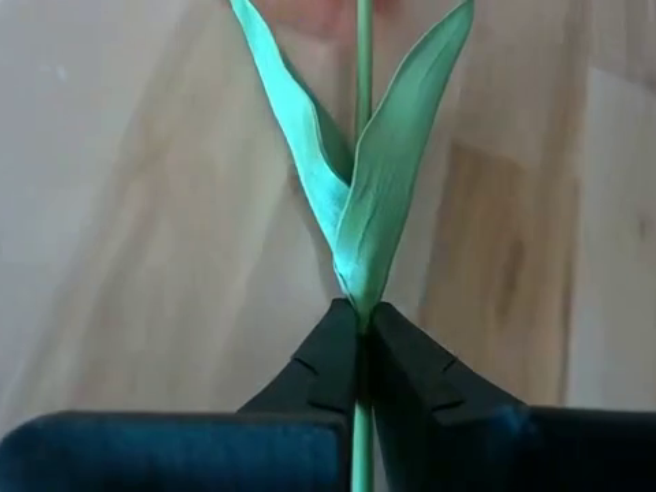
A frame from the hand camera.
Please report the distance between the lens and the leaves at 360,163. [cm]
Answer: ~11.0 centimetres
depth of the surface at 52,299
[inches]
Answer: ~3.7 inches
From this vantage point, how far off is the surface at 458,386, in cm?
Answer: ~6.6 centimetres
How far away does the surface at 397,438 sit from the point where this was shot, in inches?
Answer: ~3.0 inches
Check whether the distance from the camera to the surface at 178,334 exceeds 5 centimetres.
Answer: yes
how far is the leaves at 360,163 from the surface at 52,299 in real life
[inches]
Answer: ~3.0 inches
